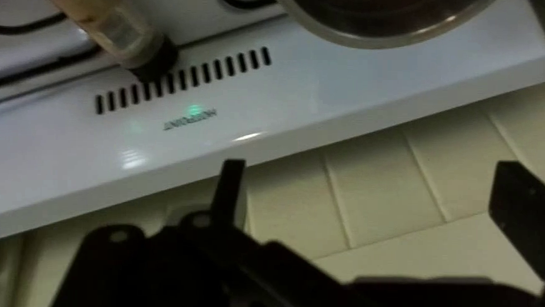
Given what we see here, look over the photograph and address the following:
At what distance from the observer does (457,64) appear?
1.226 feet

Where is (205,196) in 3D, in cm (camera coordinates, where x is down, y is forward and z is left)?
(4.1, 44.3, 6.4)

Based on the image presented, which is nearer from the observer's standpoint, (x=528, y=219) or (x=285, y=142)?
(x=528, y=219)

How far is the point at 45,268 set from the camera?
44.8cm

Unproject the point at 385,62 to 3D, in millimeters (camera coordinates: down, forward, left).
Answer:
(-77, 382, -96)

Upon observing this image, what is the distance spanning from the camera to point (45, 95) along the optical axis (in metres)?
0.418

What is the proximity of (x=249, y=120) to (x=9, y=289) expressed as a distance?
0.280 meters

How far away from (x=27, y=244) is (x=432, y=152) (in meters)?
0.403

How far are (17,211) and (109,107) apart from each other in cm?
11.2

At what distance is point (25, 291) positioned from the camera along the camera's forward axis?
0.439 metres

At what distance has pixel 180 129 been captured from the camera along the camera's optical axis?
1.263 ft

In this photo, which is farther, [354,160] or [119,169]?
[354,160]

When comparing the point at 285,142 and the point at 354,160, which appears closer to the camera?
the point at 285,142

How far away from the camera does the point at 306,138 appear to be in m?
0.383

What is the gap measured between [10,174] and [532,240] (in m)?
0.396

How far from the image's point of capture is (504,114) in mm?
425

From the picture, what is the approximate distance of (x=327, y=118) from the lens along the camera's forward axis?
0.374m

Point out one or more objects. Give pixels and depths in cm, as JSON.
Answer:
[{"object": "capped jar", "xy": [115, 15], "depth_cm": 34.0}]
